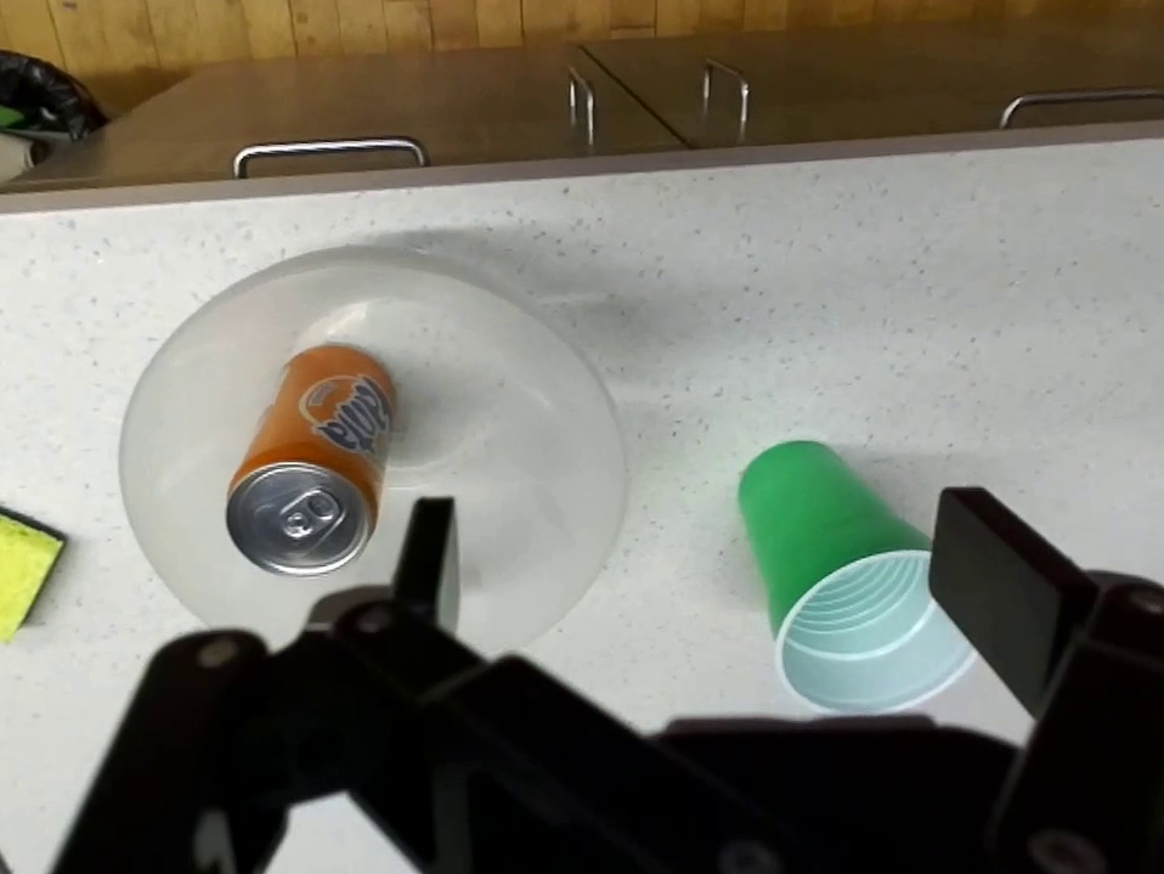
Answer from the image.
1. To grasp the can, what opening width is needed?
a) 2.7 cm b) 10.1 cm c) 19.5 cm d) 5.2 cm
d) 5.2 cm
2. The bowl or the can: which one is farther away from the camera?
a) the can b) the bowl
b) the bowl
